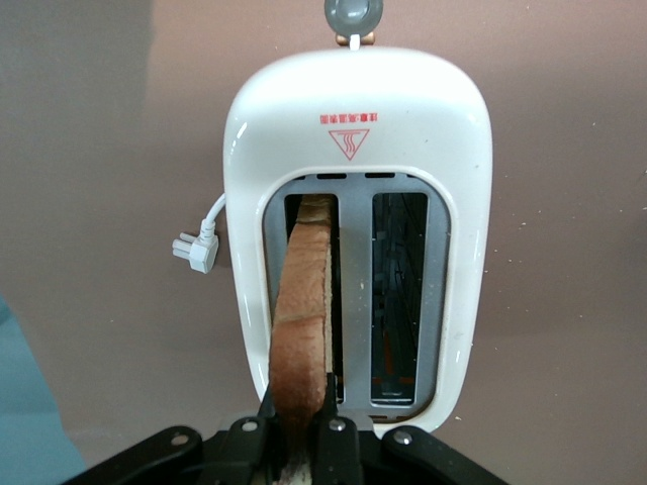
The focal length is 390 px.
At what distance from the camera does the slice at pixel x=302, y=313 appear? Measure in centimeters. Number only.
14.2
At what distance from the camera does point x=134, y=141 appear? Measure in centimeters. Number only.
34.1
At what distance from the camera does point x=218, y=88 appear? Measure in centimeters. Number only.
31.8
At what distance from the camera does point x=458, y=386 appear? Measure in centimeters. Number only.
22.0
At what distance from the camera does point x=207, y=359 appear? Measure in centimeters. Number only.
43.0
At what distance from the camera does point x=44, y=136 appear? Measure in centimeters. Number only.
34.5
